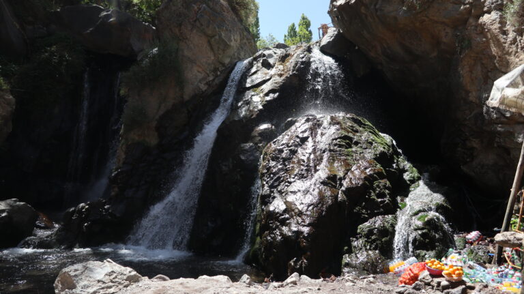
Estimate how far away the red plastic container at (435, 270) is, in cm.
581.6
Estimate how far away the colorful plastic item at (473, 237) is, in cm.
825.0
